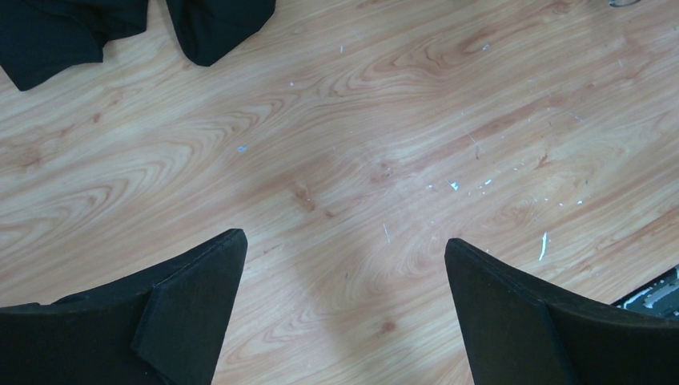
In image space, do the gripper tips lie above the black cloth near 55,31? No.
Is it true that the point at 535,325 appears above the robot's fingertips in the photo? No.
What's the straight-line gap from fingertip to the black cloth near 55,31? 317 millimeters.
